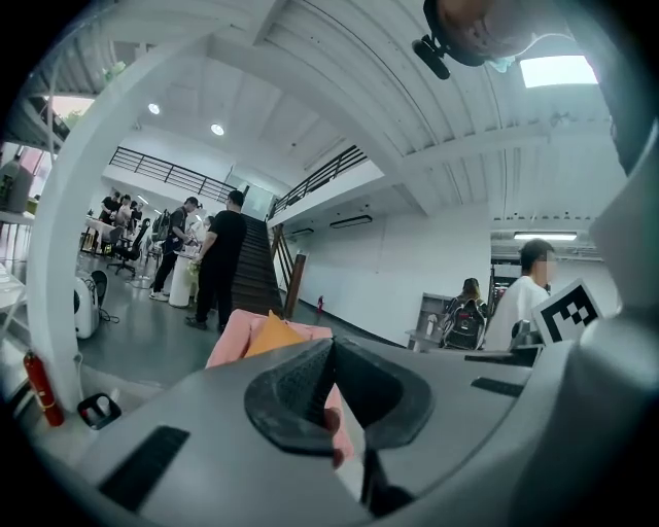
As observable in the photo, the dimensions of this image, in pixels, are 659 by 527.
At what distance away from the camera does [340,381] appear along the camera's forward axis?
9.3cm

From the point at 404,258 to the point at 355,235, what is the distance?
1.434 m

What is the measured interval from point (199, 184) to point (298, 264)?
4.930 meters

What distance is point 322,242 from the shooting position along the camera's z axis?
4735 millimetres

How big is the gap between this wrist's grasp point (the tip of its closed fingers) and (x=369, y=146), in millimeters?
1868

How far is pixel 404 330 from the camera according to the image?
231.6 centimetres

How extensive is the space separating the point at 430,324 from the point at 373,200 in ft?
7.735

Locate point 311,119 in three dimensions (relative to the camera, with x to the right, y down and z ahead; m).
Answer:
(-0.550, -4.159, 3.610)

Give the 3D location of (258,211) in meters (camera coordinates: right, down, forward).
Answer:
(-2.960, -2.079, 5.975)

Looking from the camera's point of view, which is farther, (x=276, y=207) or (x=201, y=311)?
(x=276, y=207)

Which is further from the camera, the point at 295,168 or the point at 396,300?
the point at 295,168

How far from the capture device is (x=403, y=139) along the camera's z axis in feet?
4.644

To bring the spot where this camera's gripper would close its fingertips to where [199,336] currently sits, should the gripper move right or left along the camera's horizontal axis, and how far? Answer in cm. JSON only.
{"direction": "left", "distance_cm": 139.3}

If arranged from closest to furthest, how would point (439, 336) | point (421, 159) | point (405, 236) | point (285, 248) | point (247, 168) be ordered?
point (421, 159) → point (439, 336) → point (405, 236) → point (285, 248) → point (247, 168)

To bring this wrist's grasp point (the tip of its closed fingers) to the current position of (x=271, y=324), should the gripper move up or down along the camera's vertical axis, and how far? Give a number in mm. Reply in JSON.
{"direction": "down", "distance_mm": 268}

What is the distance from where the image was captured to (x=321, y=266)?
446.0 cm

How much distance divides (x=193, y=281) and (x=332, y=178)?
10.479 feet

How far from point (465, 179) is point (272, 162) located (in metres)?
6.331

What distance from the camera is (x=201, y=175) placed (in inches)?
160.26

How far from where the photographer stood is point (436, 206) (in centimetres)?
229.6

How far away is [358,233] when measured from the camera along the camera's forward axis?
371.0 cm

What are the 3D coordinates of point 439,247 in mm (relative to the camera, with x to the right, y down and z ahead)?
(1775, -227, 2234)

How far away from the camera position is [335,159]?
323.6cm

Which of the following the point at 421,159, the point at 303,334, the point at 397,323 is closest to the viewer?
the point at 303,334

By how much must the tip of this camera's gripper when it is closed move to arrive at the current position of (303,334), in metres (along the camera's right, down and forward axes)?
(-0.175, 0.398, 0.795)

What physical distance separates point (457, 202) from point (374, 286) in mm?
2151

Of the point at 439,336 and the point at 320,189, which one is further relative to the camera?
the point at 320,189
